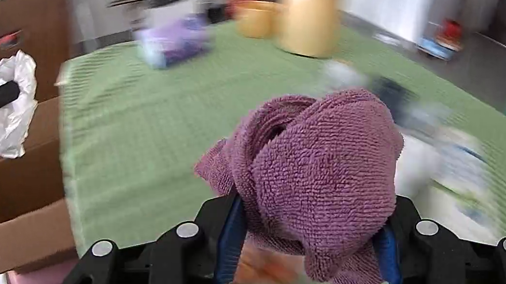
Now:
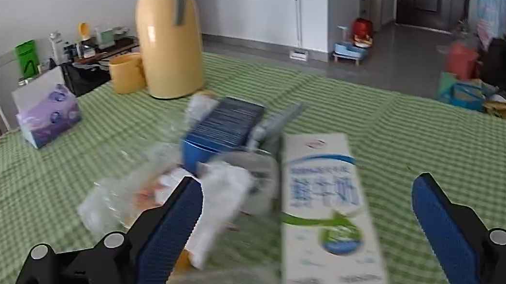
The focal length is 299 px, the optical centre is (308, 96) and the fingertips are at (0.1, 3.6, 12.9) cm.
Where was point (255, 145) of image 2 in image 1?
[413, 123]
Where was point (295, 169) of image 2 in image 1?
[443, 152]
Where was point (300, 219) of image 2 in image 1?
[444, 187]
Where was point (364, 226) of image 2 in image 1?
[486, 207]
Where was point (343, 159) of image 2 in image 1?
[474, 155]
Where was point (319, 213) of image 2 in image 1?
[458, 188]
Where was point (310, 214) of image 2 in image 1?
[451, 186]
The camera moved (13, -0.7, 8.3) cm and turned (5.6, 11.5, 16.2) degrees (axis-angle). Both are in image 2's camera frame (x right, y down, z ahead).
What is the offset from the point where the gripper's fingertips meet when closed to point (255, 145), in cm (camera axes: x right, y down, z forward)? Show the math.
Same point in image 1: (413, 123)
Lens distortion: too large to triangulate
Depth by eye ≈ 29.2 cm
Right of the camera ≈ -5.4 cm
Down from the camera ≈ 4.9 cm
Offset = (right, down, depth) - fingertips = (-5.4, 4.9, 29.2) - (0.1, 3.6, 12.9) = (-5.5, 1.3, 16.3) cm
Between the fingers? no
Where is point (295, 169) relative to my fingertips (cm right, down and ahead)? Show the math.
Same point in image 1: (443, 152)
Lens distortion: too large to triangulate
Depth by eye ≈ 28.7 cm
Right of the camera ≈ -1.3 cm
Down from the camera ≈ 7.2 cm
Offset = (right, down, depth) - fingertips = (-1.3, 7.2, 28.7) - (0.1, 3.6, 12.9) = (-1.4, 3.6, 15.8) cm
Between the fingers? no
